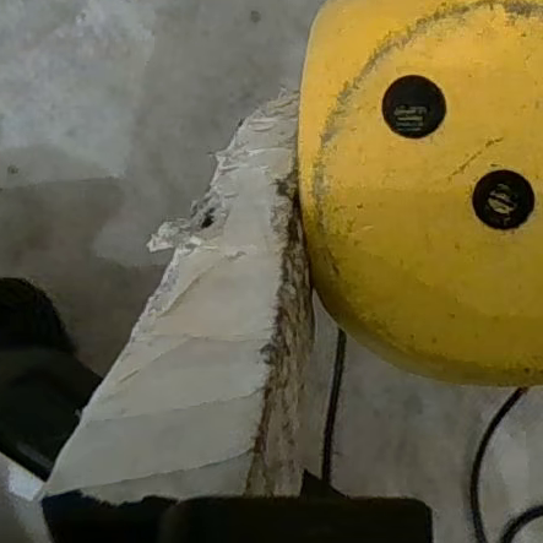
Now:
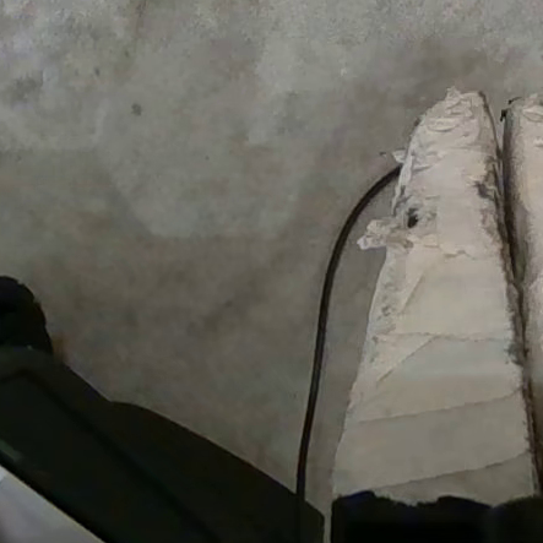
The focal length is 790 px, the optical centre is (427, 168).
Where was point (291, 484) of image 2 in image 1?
hidden
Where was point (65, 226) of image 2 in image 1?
[168, 128]
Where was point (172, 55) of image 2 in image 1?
out of view
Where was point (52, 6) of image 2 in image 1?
out of view
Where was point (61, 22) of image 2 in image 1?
out of view
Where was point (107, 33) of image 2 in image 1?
out of view
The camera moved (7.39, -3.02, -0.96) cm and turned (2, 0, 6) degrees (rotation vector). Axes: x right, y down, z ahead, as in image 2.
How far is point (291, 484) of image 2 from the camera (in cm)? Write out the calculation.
In image 1: hidden, so can't triangulate
Depth by eye ≈ 55.8 cm
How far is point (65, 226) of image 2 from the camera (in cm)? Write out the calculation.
In image 1: (168, 128)
Lens distortion: small
Without the rotation = (168, 128) rotated by (-2, 0, -6) degrees = (167, 183)
Shift in x = 167 - 65 = 102 px
Pixels from centre = 167 - 427 = -260 px
Depth = (focal length * move right - pixels from centre * move ahead) / shift = (790 * 7.39 - (-260) * (-0.96)) / 102 = (5838.1 - 249.6) / 102 = 5588.5 / 102 = 54.8 cm
